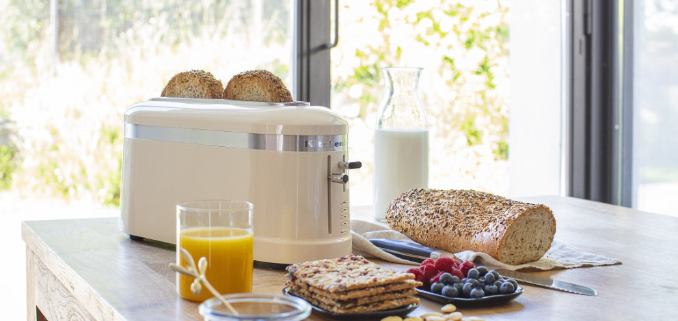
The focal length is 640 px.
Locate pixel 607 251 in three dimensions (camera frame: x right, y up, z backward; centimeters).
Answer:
(55, -19, -131)

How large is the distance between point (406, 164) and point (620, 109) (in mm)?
1997

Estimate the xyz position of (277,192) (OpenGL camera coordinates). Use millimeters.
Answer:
(-104, -54, -1088)

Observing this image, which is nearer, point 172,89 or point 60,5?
point 172,89

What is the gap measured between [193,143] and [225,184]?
110 mm

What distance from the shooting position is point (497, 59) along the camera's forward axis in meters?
4.43

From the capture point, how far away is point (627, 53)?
3.10 m

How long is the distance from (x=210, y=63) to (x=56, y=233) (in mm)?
1406

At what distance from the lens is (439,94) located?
14.3 feet

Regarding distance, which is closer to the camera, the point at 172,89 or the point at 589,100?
the point at 172,89

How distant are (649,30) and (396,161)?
2044 millimetres

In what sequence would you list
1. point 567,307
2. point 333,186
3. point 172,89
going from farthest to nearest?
point 172,89
point 333,186
point 567,307

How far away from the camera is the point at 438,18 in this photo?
14.2 feet

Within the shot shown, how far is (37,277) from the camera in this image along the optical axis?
4.58 ft

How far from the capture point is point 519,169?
358 centimetres

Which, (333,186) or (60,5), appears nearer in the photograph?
(333,186)

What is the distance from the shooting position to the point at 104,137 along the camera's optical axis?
8.56 feet

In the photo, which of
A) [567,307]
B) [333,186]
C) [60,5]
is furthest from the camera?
[60,5]

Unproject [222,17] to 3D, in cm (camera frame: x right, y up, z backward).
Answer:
(-49, 60, -270)

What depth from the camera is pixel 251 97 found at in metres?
1.26

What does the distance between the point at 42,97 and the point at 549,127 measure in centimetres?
241

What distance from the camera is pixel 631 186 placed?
3168mm

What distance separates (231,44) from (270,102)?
1.57m
